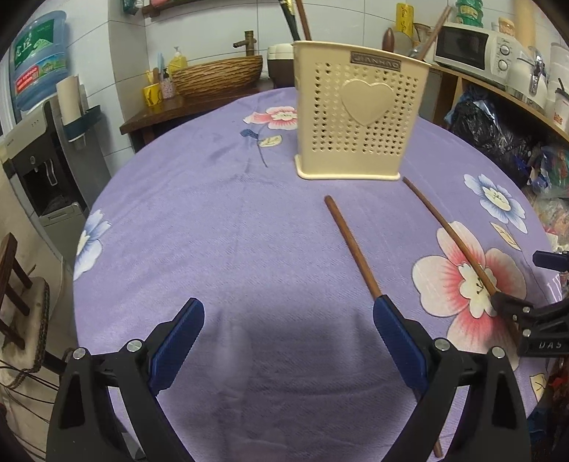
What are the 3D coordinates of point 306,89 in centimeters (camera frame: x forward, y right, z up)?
(18.1, 2.0, 13.3)

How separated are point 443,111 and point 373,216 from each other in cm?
115.4

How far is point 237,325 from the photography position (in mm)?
138

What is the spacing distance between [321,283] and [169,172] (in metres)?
0.254

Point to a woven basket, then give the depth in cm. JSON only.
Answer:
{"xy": [218, 75], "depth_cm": 63.5}

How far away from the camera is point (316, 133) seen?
0.711 feet

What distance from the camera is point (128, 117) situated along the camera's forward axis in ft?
2.262

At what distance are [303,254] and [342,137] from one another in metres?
0.133

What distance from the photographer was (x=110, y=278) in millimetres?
160

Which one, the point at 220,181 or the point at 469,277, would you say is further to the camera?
the point at 220,181

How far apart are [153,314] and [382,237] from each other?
0.660ft

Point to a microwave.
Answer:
[472,46]

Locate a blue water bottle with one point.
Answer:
(38,59)

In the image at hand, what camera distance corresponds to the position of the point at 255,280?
0.536 ft

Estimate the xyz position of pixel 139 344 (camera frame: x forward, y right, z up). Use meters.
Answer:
(0.064, -0.054, -0.042)

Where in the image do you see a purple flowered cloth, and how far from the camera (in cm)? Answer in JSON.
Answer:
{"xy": [199, 224], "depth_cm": 20.6}

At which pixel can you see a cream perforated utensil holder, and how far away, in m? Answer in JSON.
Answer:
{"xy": [361, 114], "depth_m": 0.197}

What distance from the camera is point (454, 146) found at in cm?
36.1

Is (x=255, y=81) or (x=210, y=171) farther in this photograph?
(x=255, y=81)

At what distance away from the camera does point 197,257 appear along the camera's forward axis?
0.179 meters

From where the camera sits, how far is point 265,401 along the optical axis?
0.338 feet
